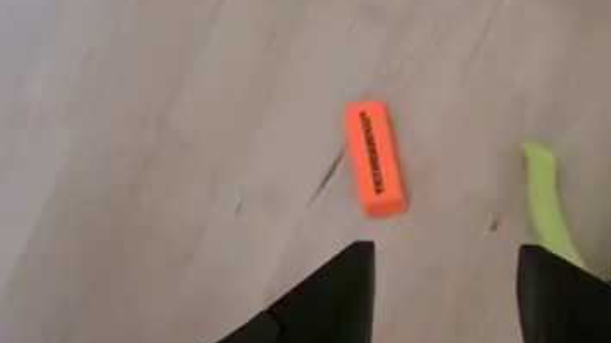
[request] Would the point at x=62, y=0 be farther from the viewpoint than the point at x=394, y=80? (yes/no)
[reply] Yes
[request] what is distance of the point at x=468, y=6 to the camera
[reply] 28.2 centimetres
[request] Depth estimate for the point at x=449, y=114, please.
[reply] 28.0 centimetres
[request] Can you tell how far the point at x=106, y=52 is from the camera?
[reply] 34.0 centimetres
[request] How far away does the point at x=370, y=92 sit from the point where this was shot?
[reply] 29.4 centimetres
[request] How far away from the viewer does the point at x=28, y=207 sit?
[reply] 34.5 centimetres
